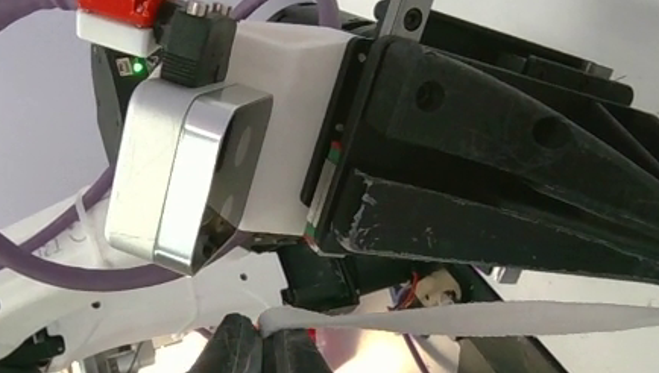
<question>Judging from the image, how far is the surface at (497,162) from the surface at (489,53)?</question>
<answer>about 4.9 cm</answer>
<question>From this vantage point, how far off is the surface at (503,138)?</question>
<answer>about 17.1 cm</answer>
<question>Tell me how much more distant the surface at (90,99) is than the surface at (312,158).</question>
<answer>about 53.1 cm</answer>
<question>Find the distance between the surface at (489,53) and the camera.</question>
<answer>about 20.7 cm</answer>
